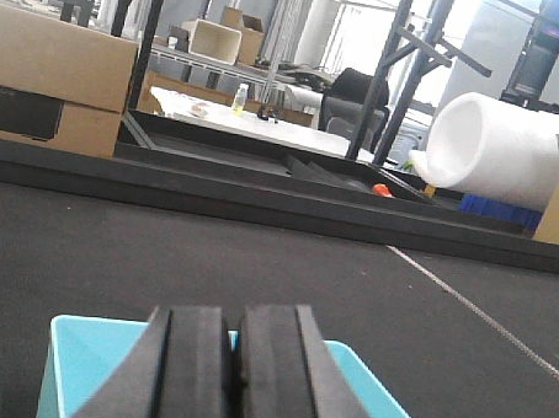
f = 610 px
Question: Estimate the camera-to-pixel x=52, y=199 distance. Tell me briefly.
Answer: Around 985mm.

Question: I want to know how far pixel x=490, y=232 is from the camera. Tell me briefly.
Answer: Approximately 1463mm.

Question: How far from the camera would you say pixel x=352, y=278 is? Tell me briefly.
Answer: It's 1089mm away.

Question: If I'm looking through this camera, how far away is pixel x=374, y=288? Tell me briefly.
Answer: Somewhere near 1078mm.

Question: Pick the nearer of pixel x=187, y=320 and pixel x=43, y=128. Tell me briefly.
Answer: Pixel x=187, y=320 sits closer.

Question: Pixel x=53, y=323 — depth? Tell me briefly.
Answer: The camera is 502mm from pixel x=53, y=323.

